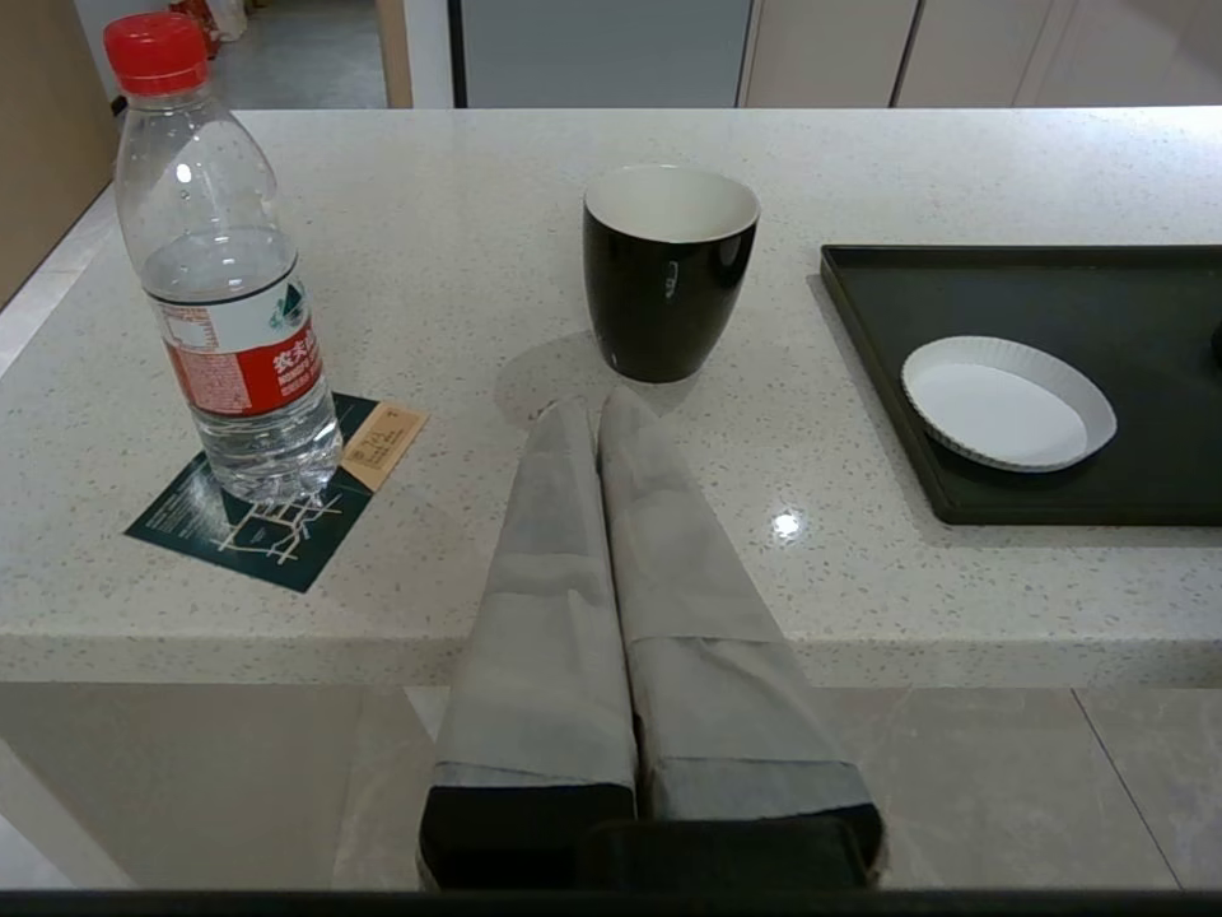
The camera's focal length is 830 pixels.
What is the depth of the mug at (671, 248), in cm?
47.5
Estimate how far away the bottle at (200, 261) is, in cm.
31.7
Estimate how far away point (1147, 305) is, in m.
0.531
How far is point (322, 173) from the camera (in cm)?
70.4
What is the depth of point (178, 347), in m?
0.342
